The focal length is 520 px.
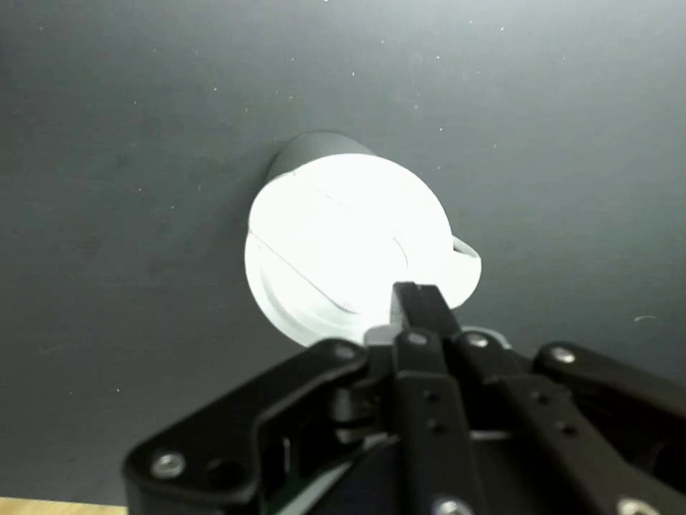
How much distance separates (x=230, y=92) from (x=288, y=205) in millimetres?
256

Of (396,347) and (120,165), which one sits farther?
(120,165)

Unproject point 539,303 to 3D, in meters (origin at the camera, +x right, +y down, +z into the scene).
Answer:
(0.185, 0.043, 0.501)

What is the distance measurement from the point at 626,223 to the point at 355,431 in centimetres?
44.9

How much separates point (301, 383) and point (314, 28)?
0.375 meters

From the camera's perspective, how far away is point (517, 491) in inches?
3.32

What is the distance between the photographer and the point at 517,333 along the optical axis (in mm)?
507

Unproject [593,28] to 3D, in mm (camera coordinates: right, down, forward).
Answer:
(204, -187, 438)

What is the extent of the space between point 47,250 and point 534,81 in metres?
0.440

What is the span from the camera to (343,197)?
0.208 metres

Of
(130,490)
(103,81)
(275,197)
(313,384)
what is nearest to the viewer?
(130,490)

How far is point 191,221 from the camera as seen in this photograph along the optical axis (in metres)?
0.451

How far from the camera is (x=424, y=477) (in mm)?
75

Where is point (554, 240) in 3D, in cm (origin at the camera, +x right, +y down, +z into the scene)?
(19.2, -1.5, 48.5)

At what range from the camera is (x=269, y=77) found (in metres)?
0.425

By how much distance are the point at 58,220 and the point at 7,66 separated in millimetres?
126

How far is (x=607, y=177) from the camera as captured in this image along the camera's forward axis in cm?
47.3

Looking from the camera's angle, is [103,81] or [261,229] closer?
[261,229]

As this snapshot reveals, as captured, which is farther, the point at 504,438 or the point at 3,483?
the point at 3,483

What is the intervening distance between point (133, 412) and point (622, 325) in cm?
47.5

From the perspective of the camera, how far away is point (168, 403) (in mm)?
495

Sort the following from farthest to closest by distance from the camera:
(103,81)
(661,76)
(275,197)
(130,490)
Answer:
(661,76)
(103,81)
(275,197)
(130,490)

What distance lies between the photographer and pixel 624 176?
474 mm
